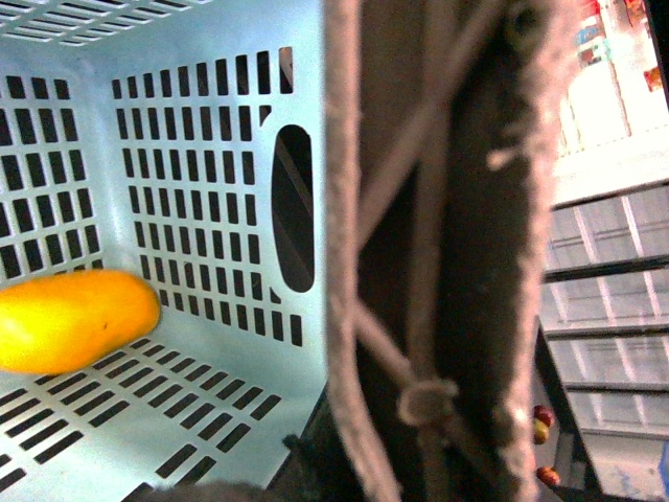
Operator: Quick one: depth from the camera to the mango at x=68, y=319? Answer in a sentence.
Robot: It's 26.4 cm away.
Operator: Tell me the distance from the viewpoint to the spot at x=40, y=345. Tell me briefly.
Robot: Roughly 24.9 cm.
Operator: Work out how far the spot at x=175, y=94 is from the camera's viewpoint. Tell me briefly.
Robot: 25.7 cm.
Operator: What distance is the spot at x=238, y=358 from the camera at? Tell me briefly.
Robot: 29.6 cm from the camera.
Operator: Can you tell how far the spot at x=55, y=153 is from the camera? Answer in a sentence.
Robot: The depth is 28.0 cm.
